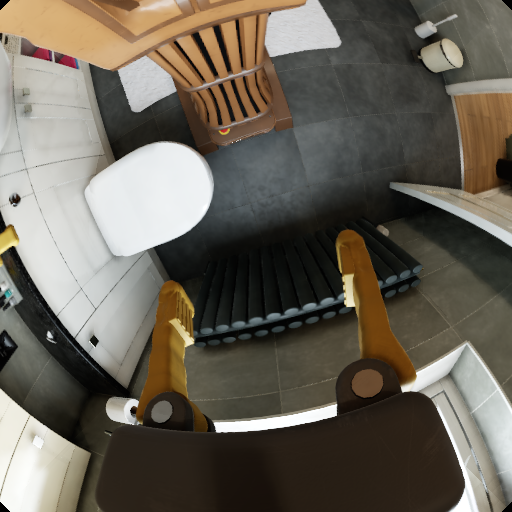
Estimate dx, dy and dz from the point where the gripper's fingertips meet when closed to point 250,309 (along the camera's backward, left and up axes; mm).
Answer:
(-585, 21, -172)

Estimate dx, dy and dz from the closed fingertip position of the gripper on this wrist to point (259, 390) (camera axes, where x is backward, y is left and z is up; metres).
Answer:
(-0.421, -0.009, -0.393)

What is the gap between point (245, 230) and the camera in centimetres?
121.0

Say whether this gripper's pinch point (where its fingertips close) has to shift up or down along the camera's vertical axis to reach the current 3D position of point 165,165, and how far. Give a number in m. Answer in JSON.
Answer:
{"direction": "up", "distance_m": 0.311}

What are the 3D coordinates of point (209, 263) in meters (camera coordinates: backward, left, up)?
(-1.164, 0.257, -0.042)

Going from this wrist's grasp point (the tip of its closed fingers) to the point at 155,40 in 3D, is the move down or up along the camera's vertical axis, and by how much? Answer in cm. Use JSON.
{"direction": "up", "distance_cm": 31.4}

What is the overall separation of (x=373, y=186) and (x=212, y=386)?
1.283m

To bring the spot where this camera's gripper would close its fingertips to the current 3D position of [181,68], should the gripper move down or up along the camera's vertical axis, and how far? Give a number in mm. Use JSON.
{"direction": "up", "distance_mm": 406}

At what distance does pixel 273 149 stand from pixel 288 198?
27.9 cm

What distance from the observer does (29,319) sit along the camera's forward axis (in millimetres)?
434

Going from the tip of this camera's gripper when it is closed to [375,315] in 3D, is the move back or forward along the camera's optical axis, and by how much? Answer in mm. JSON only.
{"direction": "back", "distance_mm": 69}

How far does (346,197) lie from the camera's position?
3.683 ft

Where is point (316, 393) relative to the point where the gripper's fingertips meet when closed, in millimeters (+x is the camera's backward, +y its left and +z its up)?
(-357, -166, -370)

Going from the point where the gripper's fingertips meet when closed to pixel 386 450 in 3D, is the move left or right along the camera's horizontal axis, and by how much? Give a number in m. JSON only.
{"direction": "right", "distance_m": 0.021}

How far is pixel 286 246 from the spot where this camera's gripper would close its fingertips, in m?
0.928

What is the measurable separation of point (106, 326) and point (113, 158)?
36.62 inches

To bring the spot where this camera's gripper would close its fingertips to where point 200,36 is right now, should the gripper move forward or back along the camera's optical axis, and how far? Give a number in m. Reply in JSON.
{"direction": "forward", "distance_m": 0.094}

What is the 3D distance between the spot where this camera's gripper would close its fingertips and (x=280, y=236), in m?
1.110

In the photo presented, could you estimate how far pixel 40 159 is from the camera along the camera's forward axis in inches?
17.52

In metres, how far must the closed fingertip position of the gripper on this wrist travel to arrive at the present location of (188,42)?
0.396
